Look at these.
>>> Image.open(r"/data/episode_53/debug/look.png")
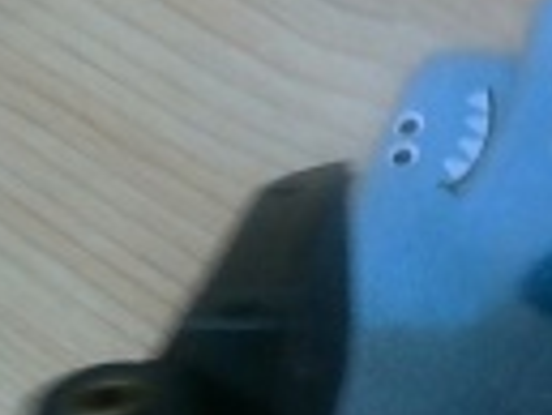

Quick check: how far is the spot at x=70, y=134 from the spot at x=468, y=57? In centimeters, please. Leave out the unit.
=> 8.1
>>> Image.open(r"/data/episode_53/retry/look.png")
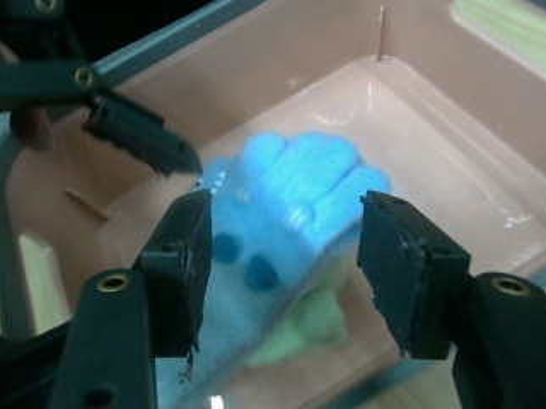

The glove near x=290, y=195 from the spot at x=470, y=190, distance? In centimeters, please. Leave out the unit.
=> 12.9
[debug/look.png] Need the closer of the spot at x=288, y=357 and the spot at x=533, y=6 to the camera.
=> spot at x=288, y=357
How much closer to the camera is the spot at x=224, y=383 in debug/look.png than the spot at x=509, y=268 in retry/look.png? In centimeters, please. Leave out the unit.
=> 12.2
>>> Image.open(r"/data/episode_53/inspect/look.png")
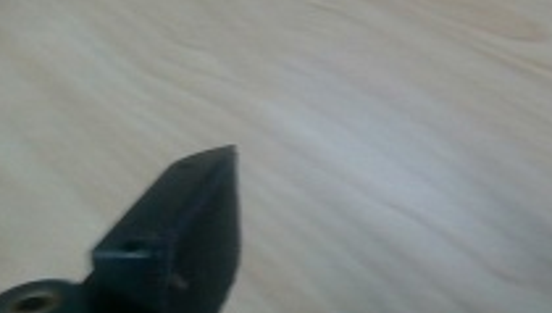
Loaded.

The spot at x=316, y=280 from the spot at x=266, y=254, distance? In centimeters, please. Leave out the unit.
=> 1.9
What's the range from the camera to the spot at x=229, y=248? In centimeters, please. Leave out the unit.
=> 9.5
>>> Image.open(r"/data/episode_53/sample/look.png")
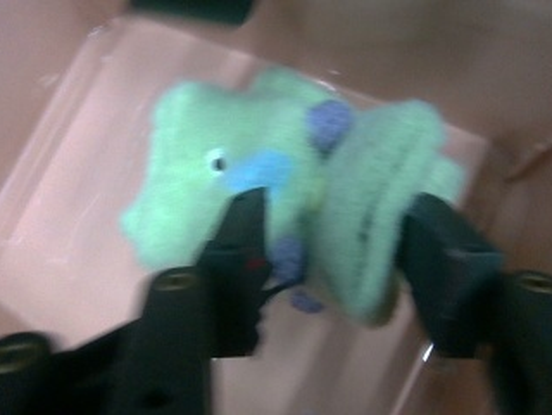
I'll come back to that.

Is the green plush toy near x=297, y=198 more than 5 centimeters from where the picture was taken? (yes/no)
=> yes
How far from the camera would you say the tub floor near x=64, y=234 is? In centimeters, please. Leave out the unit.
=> 20.4
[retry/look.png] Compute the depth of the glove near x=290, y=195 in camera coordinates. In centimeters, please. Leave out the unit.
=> 14.4
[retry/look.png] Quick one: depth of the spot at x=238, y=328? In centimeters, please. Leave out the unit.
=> 13.4
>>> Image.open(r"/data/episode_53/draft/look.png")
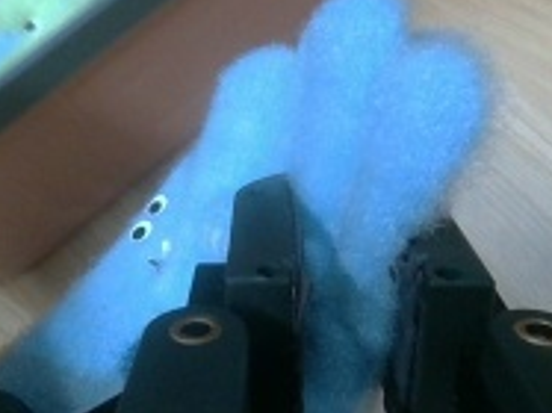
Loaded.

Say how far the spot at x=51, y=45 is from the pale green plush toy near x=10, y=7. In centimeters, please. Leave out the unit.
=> 9.3
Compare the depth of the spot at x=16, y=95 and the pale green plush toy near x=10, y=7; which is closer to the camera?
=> spot at x=16, y=95
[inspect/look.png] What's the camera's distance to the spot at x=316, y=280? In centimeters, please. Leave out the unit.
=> 18.2
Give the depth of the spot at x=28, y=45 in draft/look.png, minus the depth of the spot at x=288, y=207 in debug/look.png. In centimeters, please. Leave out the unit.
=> 17.2
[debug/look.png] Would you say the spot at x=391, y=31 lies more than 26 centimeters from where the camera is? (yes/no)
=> no
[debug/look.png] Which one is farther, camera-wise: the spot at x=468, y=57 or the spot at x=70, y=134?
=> spot at x=70, y=134
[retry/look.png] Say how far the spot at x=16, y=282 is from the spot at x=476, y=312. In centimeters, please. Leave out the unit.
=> 16.7
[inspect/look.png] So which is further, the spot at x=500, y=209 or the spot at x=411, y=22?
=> spot at x=411, y=22
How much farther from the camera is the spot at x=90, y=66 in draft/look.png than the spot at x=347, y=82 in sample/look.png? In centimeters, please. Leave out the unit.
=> 4.7
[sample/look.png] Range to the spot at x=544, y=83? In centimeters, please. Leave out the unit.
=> 10.5
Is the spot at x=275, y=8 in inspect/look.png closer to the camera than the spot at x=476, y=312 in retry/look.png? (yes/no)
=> no
